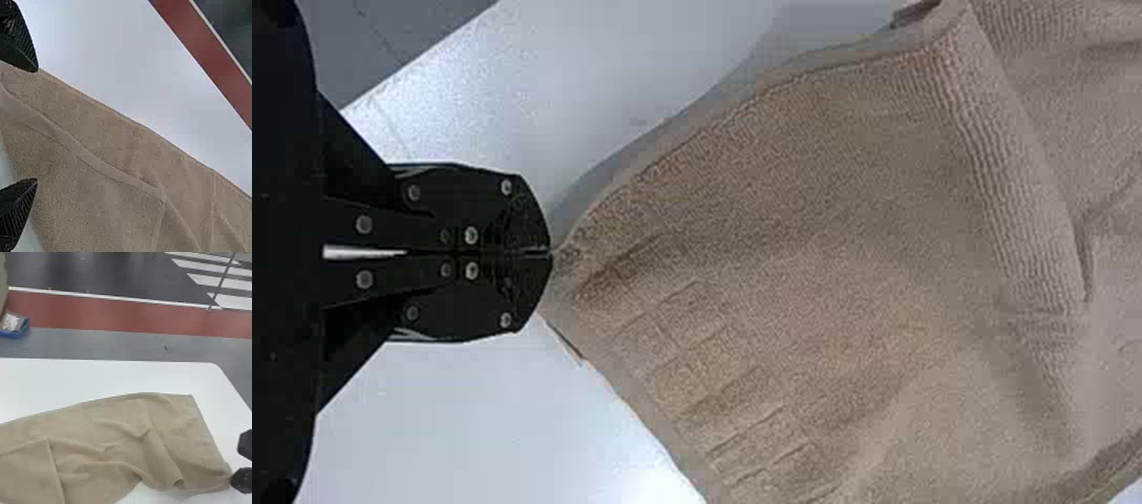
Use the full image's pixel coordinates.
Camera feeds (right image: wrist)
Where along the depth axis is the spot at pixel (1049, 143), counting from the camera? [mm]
241 mm
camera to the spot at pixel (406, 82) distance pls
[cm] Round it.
20 cm
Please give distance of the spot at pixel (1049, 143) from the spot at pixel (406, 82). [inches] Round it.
13 in
